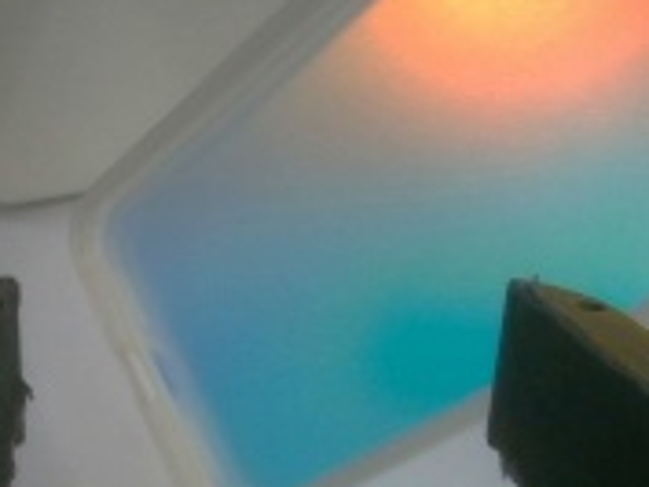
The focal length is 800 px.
Which is the more faraway one, the spot at (588, 371) or the spot at (97, 82)?
Of the spot at (588, 371) and the spot at (97, 82), the one with the larger depth is the spot at (97, 82).
Quick check: how far is the spot at (49, 316) from the spot at (97, 82)? Measure in mm.
As the crow flies, the spot at (49, 316) to the spot at (97, 82) is 75 millimeters.
The spot at (49, 316): more than 200 millimeters from the lens or not? Yes or no?
yes
depth from camera for the spot at (34, 313)
Measure in mm.
The distance from the camera to the spot at (34, 313) comes out to 241 millimeters.
Give the depth of the spot at (53, 115) relative to the camera. Measure in mm.
The scene depth at the spot at (53, 115) is 239 millimeters.
the depth at the spot at (31, 166)? Measure in mm.
The scene depth at the spot at (31, 166) is 249 millimeters.
Could you estimate how far the spot at (31, 382) is from the camera? Measure in mm.
The range from the camera to the spot at (31, 382) is 224 millimeters.
